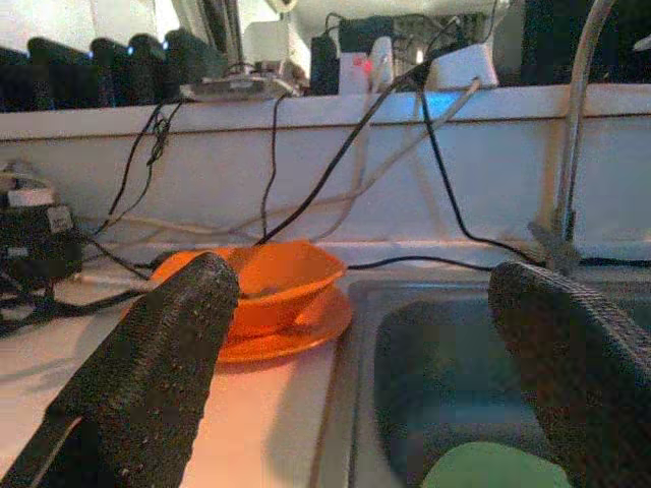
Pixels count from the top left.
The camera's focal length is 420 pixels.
In this picture, how far from the camera is the orange plate at (296, 334)? I need it in millimeters.

389 mm

camera distance: the spot at (606, 434) less than the spot at (512, 309)?

yes

What is the distance between the camera and the spot at (534, 122)? I need it in millimeters.

506 mm

Could you work out the distance between the spot at (231, 241) and the orange plate at (296, 334)? I need it in millimeters.

248 mm

